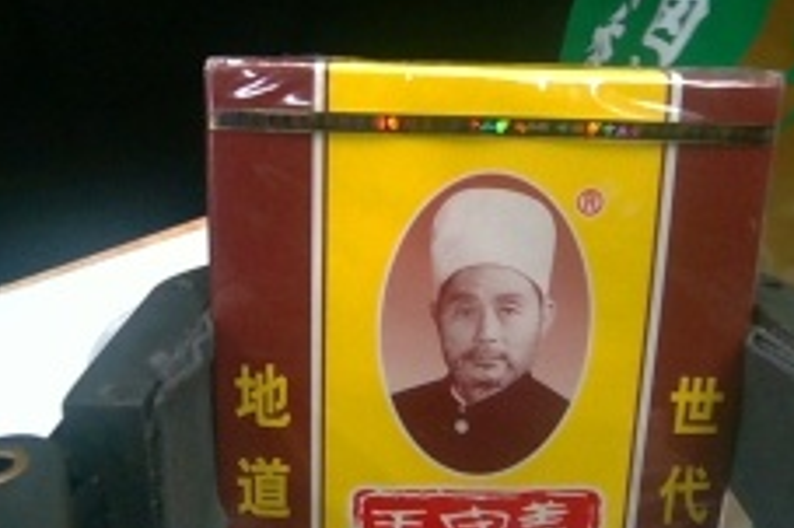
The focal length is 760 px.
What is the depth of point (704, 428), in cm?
8.6
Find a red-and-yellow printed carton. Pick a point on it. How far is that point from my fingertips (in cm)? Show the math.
Where the fingertips would meet: at (457, 316), depth ≈ 11.2 cm
Red-and-yellow printed carton: at (484, 222), depth ≈ 8.1 cm
Forward = object depth - fingertip depth = 8.1 - 11.2 = -3.1 cm
Right of the fingertips ≈ 0.0 cm
Down from the fingertips ≈ -1.2 cm
Straight-line distance = √(forward² + right² + down²) = √((-3.1)² + 0.0² + (-1.2)²) = 3.3 cm
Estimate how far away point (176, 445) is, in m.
0.073
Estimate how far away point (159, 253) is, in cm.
41.5
